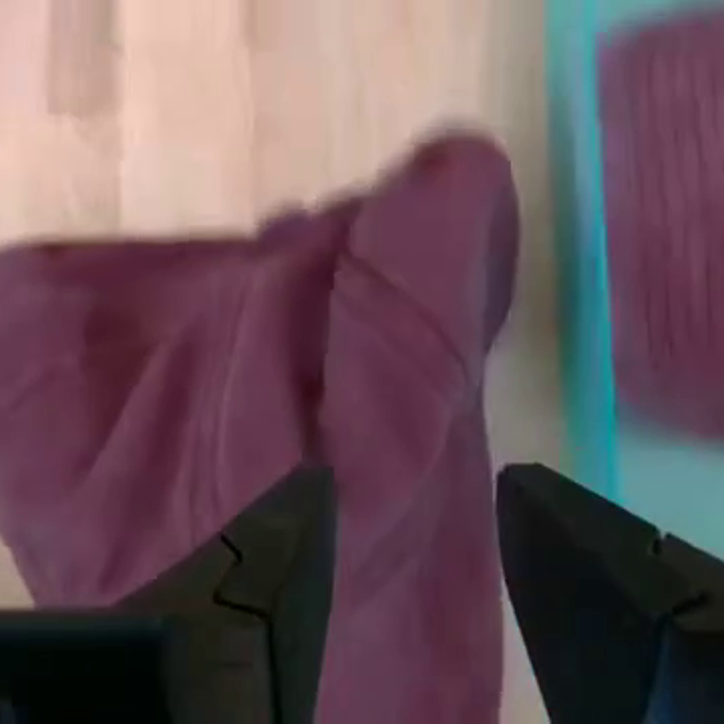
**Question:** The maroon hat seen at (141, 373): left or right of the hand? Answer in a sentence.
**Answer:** With the gripper as reference, the maroon hat seen at (141, 373) sits to the left.

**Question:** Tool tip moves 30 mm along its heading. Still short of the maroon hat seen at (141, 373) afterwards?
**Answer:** yep

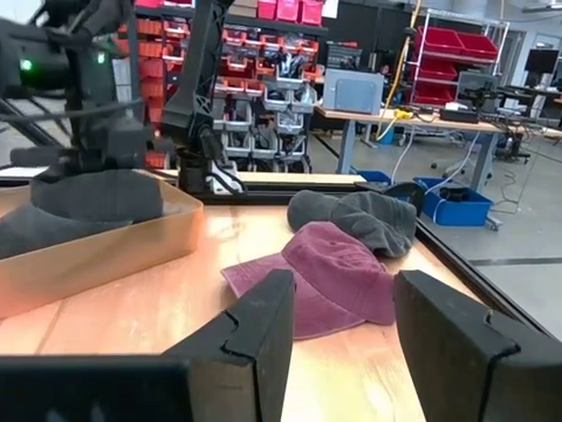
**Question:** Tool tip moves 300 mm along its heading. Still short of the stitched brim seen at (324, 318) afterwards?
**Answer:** nope

